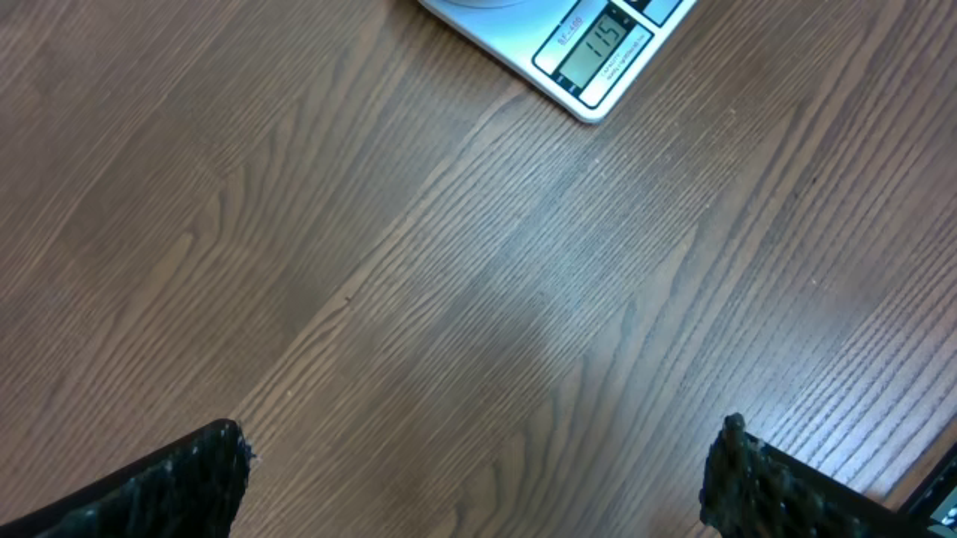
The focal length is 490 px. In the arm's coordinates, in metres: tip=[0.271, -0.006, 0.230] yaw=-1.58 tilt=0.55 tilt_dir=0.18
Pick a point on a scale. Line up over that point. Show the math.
Scale: at (579, 45)
Spot straight below the gripper: (519, 350)
Offset right in the image ~ 0.042 m
Offset up in the image ~ 0.206 m
Image right, in the arm's axes = (cos(yaw), sin(yaw)) = (cos(-1.58), sin(-1.58)) = (-0.009, -1.000)
Image up, in the arm's axes = (-sin(yaw), cos(yaw)) = (1.000, -0.009)
Move = offset right * image right + offset up * image up = 0.042 * (-0.009, -1.000) + 0.206 * (1.000, -0.009) = (0.206, -0.044) m
Goal = tip + move = (0.271, -0.006) + (0.206, -0.044) = (0.477, -0.050) m
Length of the move = sqrt(0.206**2 + (-0.044)**2) = 0.211 m
Lined up to begin with (within 0.02 m)? 0.211 >= 0.02, so no
